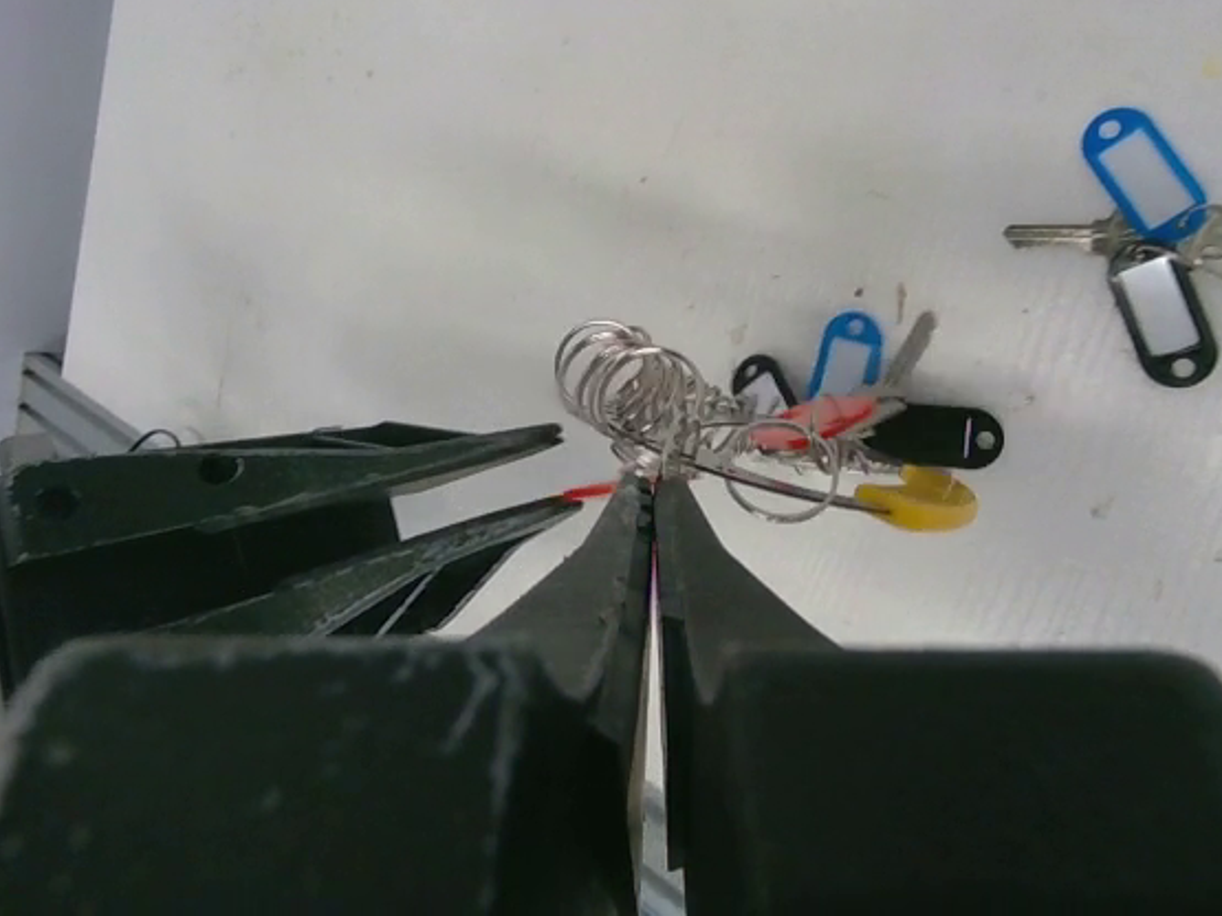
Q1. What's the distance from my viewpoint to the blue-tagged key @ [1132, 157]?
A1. 0.274 metres

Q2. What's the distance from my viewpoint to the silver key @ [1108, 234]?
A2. 0.279 metres

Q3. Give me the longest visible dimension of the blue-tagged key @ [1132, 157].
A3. 0.048 metres

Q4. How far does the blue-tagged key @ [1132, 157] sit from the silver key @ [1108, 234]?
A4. 0.025 metres

